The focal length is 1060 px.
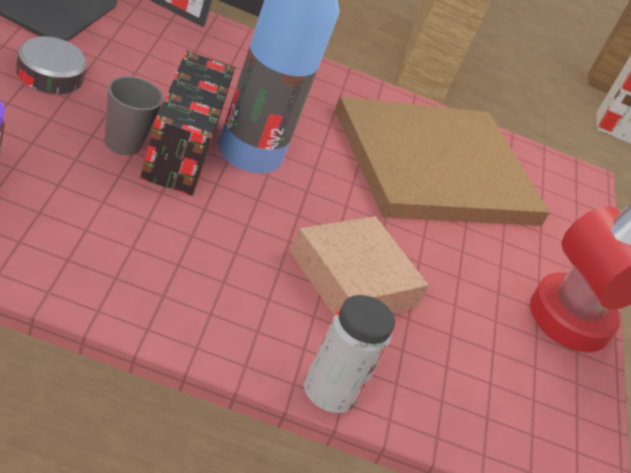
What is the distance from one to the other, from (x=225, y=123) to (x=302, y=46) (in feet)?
0.561

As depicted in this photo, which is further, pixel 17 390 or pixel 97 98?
pixel 17 390

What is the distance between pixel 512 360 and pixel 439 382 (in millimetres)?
116

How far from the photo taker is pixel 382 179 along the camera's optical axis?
55.20 inches

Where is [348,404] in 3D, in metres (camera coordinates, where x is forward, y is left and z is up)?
(1.101, -0.035, -0.174)

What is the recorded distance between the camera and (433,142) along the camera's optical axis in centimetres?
150.9

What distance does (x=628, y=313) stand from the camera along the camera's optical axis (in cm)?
274.3

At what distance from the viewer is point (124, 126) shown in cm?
127.8

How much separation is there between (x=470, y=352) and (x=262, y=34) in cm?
44.9

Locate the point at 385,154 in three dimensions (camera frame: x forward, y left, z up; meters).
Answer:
(1.448, -0.095, 0.112)

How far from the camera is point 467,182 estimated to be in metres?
1.461

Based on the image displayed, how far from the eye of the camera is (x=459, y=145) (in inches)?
60.01

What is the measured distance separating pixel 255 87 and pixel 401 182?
0.245m

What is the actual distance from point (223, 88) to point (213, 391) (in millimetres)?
409

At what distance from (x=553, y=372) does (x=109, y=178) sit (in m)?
0.579

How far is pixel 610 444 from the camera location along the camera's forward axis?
120.9cm

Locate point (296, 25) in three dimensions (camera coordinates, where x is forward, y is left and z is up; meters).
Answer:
(1.230, 0.022, 0.244)

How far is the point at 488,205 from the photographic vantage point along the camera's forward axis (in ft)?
4.715

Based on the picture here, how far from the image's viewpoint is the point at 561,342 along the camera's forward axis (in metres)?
1.304
